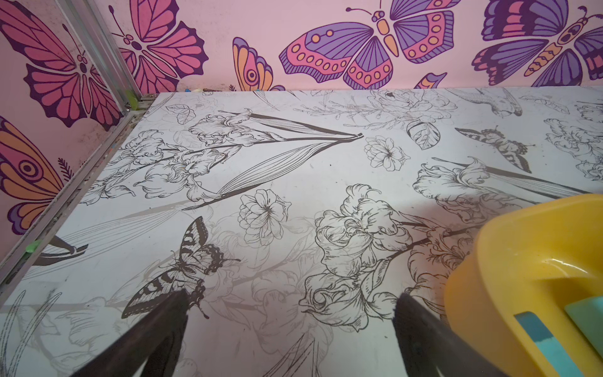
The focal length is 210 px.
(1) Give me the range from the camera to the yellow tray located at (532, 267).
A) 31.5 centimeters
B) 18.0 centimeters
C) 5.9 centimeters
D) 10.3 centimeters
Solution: B
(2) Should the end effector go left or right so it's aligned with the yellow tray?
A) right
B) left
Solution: A
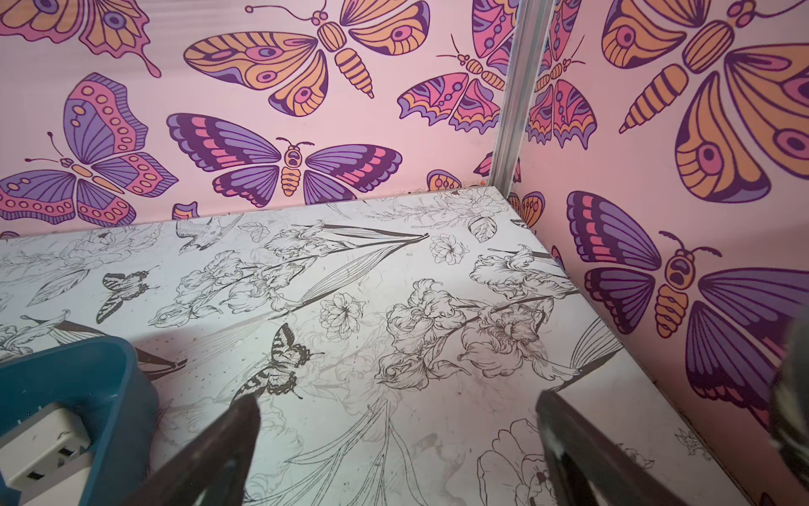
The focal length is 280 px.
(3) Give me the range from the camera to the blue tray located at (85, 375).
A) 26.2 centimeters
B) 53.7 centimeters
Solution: A
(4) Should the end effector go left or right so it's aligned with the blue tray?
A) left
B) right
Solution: A
